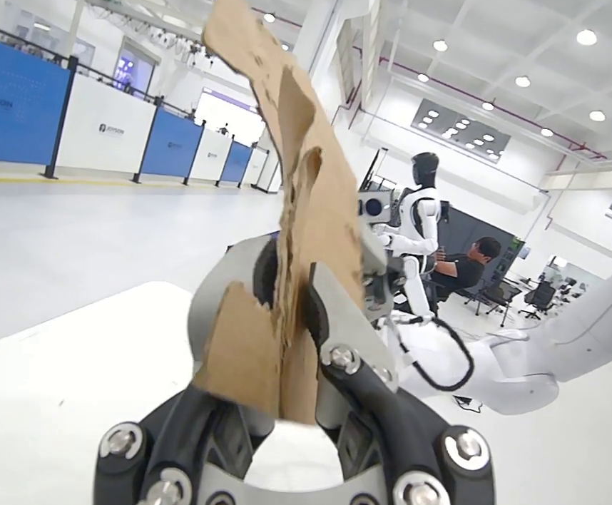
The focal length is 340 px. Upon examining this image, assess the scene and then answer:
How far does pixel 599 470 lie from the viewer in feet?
7.75

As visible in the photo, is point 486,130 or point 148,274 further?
point 486,130

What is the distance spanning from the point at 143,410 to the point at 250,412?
17.73 inches

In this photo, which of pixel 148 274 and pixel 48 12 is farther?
pixel 48 12

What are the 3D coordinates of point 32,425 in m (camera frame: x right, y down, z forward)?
(-0.315, 0.198, 0.354)

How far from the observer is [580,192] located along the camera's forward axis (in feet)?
20.91

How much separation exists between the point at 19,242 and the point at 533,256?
7679 millimetres

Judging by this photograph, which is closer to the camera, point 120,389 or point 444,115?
point 120,389

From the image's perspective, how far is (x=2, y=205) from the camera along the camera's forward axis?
2280 millimetres

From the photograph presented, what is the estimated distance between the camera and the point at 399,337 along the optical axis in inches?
13.37

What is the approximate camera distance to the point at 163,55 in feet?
19.38

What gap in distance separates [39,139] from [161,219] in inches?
49.19

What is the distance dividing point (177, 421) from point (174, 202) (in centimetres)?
449.8

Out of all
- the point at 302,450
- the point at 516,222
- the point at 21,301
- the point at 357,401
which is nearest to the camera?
the point at 357,401

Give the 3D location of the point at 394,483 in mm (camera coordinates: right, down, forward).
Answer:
(17, 44, 62)

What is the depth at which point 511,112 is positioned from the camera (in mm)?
6650

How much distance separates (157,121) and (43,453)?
4.51m

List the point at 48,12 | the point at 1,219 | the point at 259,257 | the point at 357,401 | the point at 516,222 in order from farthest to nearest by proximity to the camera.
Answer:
1. the point at 516,222
2. the point at 48,12
3. the point at 1,219
4. the point at 259,257
5. the point at 357,401

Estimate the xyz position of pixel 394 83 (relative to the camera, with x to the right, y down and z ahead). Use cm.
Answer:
(176.4, -339.2, 703.4)

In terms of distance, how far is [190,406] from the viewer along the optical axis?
77 mm

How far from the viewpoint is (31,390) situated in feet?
1.29

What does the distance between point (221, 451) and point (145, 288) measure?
753mm

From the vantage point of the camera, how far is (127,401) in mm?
448
